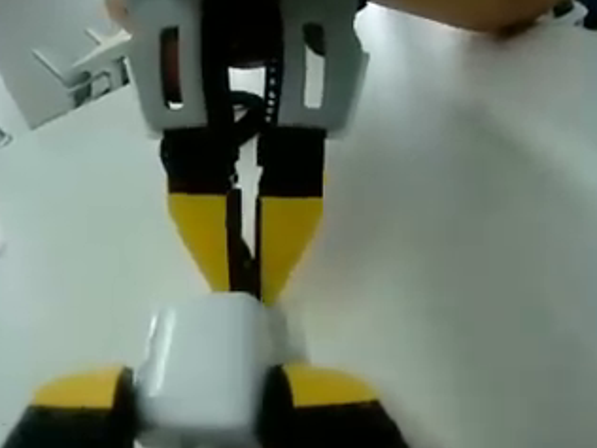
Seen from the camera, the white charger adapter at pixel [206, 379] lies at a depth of 92 millimeters.
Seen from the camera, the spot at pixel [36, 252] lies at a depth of 242 millimeters.
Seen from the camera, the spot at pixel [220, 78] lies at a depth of 122 millimeters.
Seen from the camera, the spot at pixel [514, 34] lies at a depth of 307 millimeters.
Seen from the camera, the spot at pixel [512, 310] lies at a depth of 124 millimeters.
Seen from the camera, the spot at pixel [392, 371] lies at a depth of 123 millimeters.
